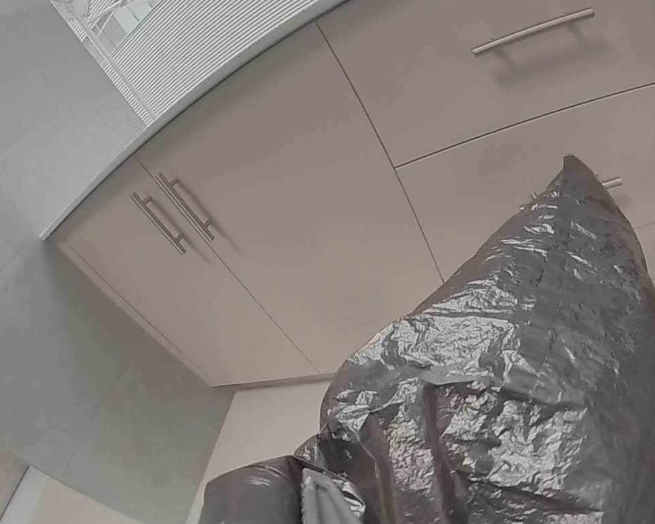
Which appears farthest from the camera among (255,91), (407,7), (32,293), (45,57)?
(45,57)

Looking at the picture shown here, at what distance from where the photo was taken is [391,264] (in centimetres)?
60.9

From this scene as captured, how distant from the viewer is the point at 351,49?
402mm

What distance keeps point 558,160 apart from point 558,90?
0.097m

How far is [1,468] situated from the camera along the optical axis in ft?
4.059

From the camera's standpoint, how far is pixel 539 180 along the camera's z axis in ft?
1.506

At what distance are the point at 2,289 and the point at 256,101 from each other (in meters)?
0.697

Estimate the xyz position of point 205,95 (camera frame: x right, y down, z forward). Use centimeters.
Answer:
(-17.2, -24.4, 46.7)

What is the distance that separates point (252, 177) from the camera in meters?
0.546

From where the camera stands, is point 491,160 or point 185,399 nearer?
point 491,160

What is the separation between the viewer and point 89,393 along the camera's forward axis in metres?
0.702

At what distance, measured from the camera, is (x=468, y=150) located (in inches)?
17.98

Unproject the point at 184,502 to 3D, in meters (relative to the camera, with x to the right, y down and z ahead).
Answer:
(-0.405, 0.692, 0.817)

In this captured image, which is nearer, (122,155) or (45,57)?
(122,155)

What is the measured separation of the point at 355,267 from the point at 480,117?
32.1 centimetres

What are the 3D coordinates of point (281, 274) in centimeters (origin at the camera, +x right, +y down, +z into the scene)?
(-8.8, 2.4, 67.4)

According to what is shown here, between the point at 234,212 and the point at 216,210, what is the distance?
3.3 cm

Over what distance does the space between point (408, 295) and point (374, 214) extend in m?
0.185

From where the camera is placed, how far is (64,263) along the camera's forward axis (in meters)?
0.744

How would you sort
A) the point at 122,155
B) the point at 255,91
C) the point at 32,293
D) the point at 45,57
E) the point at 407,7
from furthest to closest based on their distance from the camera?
the point at 45,57 > the point at 32,293 > the point at 122,155 > the point at 255,91 > the point at 407,7

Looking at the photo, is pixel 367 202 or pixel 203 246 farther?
pixel 203 246

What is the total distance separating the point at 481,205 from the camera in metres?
0.504

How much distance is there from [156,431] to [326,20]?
1.001 metres
